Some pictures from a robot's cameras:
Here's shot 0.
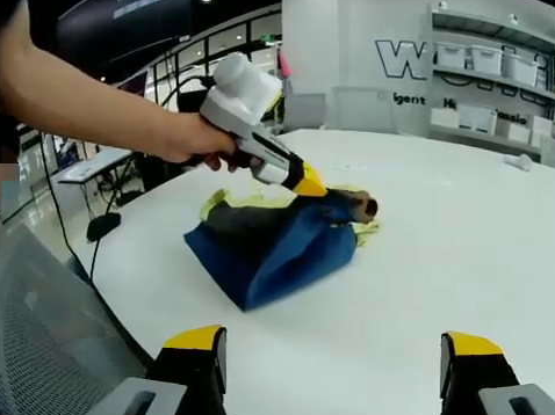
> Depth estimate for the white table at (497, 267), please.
22.4 centimetres
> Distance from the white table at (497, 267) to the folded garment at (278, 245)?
29.8 centimetres
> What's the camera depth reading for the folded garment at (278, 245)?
27.7 centimetres
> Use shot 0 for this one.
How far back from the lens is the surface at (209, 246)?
35.1 centimetres
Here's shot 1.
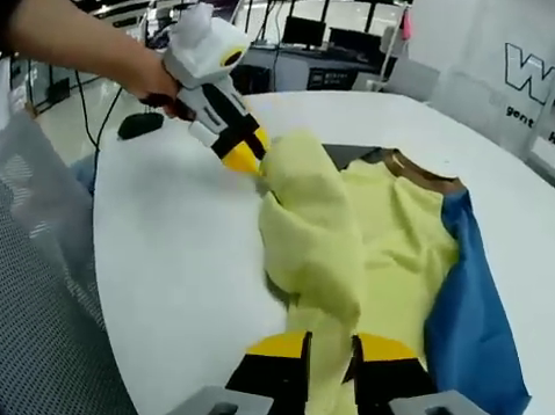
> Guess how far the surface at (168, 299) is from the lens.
17.2 centimetres
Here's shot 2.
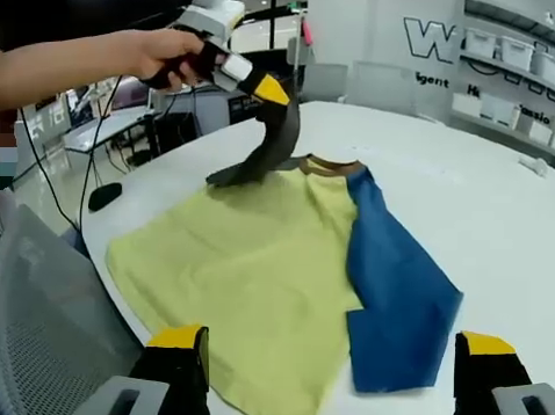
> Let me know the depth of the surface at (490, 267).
23.3 centimetres
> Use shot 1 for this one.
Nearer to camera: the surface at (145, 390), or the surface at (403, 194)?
The surface at (145, 390)
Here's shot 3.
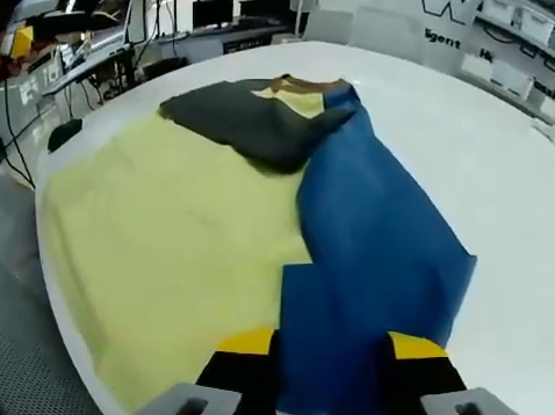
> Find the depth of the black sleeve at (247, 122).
28.1 centimetres
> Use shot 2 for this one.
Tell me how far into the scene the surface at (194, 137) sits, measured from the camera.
259.5 centimetres
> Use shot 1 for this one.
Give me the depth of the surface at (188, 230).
22.9 centimetres
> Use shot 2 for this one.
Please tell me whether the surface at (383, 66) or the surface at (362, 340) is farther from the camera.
The surface at (383, 66)
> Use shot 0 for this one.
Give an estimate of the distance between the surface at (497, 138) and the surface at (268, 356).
259.4 centimetres
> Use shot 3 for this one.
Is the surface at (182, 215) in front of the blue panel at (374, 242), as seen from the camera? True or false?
False
